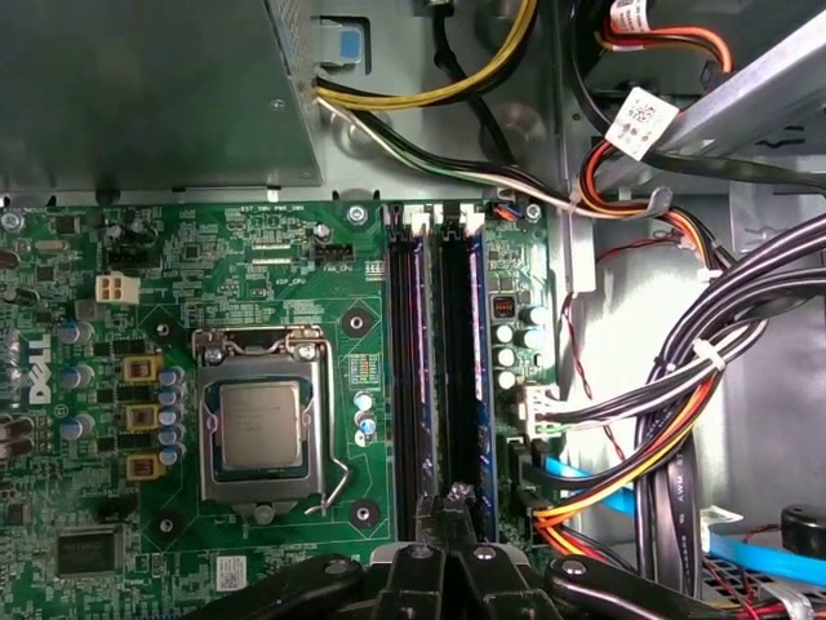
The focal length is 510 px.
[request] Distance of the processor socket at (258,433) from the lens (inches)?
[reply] 7.6 inches
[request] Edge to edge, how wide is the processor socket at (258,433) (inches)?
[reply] 1.2 inches
